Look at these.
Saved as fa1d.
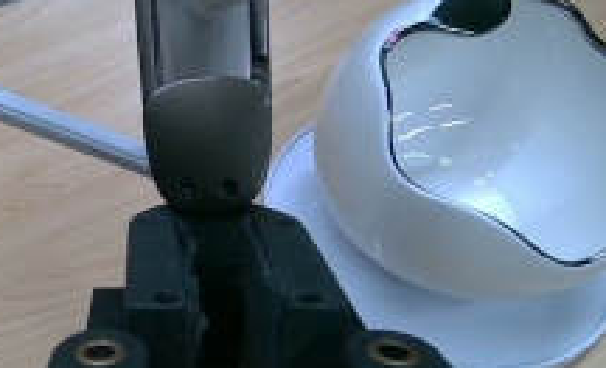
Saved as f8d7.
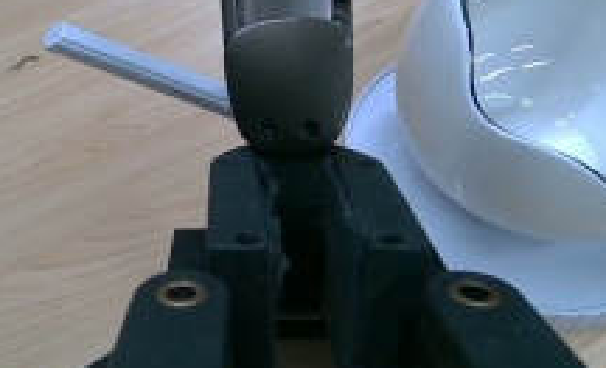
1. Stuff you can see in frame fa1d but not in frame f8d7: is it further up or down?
up
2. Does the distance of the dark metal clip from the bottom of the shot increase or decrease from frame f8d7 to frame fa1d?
decrease
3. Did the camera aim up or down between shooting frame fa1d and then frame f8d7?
down
